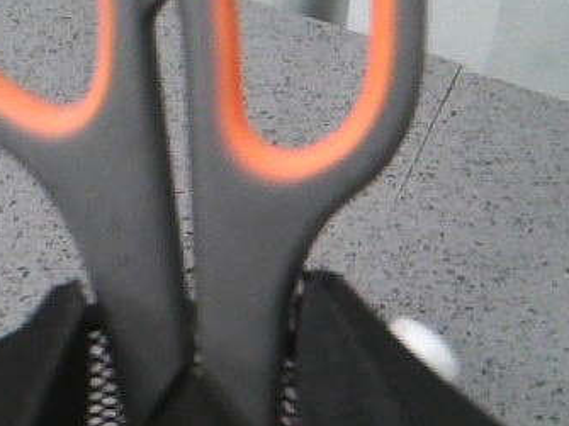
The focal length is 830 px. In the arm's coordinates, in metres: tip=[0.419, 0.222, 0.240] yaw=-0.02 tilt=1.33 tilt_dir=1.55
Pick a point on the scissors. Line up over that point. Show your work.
Scissors: pixel (199, 360)
Where the gripper would land: (204, 339)
Error right in the picture ≈ -0.001 m
Error up in the picture ≈ -0.010 m
Picture right, in the arm's axes = (cos(yaw), sin(yaw)) = (cos(-0.02), sin(-0.02)) = (1.000, -0.020)
Picture up, in the arm's axes = (-sin(yaw), cos(yaw)) = (0.020, 1.000)
Move = error right × picture right + error up × picture up = -0.001 × (1.000, -0.020) + (-0.010) × (0.020, 1.000) = (-0.001, -0.010) m
New position = tip + move = (0.419, 0.222) + (-0.001, -0.010) = (0.418, 0.212) m
Length of the move = √((-0.001)² + (-0.010)²) = 0.010 m
Lined up to begin with (within 0.02 m)? 0.010 < 0.02, so yes
